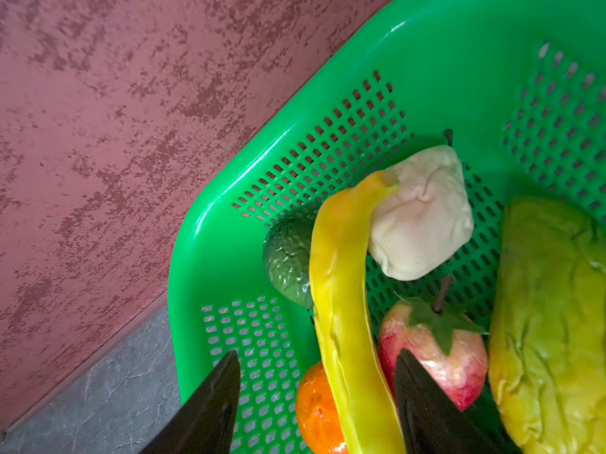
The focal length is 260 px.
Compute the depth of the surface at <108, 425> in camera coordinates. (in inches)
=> Roughly 15.0 inches from the viewpoint.
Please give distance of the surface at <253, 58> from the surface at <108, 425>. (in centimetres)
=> It's about 49.0 centimetres.
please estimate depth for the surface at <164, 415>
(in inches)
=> 12.6 inches.
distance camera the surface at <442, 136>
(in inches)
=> 7.1 inches, roughly.
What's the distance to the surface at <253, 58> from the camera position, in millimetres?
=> Roughly 171 millimetres.
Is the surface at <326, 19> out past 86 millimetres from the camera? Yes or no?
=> yes
